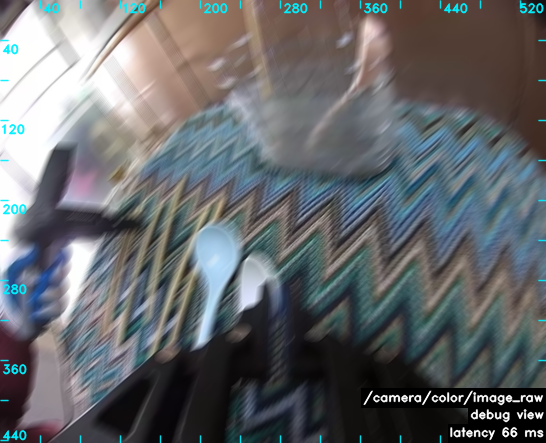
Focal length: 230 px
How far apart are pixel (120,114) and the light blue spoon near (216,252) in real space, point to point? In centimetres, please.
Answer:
74.3 centimeters
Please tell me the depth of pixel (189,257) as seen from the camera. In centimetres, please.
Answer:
21.6 centimeters
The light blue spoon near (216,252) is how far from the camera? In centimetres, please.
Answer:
20.0 centimeters
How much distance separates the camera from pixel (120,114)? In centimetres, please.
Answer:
58.7 centimeters
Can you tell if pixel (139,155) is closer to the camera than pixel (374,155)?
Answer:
nope
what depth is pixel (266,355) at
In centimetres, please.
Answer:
6.9 centimeters
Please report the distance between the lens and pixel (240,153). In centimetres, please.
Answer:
27.5 centimeters
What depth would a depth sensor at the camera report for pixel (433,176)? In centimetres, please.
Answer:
16.5 centimeters
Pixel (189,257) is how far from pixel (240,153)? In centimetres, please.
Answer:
14.2 centimeters
